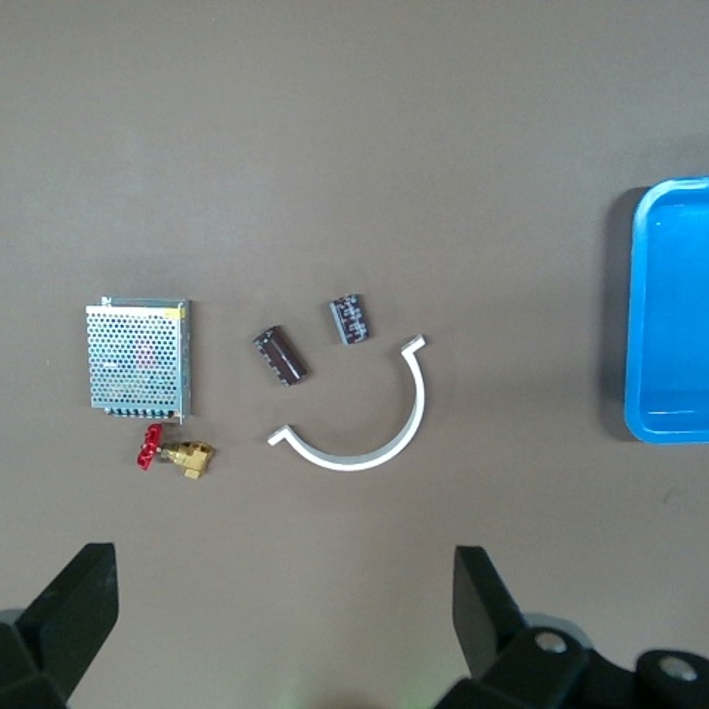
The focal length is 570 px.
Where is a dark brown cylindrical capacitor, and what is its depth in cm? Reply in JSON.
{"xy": [272, 343], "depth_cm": 60.2}
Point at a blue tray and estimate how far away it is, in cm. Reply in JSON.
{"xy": [708, 318], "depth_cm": 59.0}
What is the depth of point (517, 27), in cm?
55.0
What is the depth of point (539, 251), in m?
0.59
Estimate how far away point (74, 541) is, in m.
0.68
